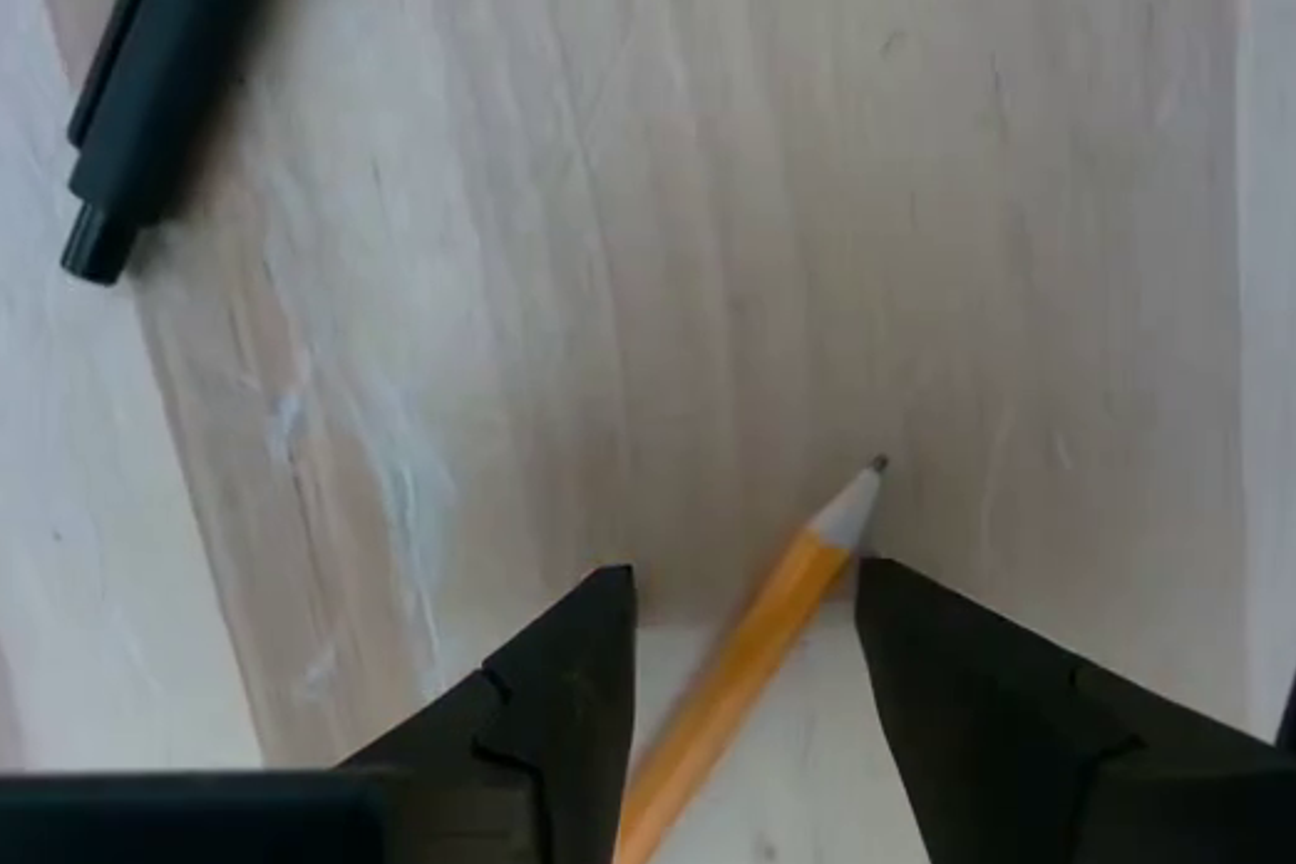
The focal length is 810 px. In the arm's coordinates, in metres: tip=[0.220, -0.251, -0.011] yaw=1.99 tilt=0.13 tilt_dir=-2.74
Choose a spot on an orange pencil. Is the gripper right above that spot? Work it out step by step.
Orange pencil: pixel (753, 631)
Spot straight below the gripper: (741, 587)
Error right in the image ≈ 0.001 m
Error up in the image ≈ -0.003 m
Image right, in the arm's axes = (cos(yaw), sin(yaw)) = (cos(1.99), sin(1.99)) = (-0.407, 0.913)
Image up, in the arm's axes = (-sin(yaw), cos(yaw)) = (-0.913, -0.407)
Move = error right × image right + error up × image up = 0.001 × (-0.407, 0.913) + (-0.003) × (-0.913, -0.407) = (0.002, 0.002) m
Goal = tip + move = (0.220, -0.251) + (0.002, 0.002) = (0.222, -0.249) m
Length of the move = √(0.002² + 0.002²) = 0.003 m
Lined up (within 0.02 m)? 0.003 < 0.02, so yes
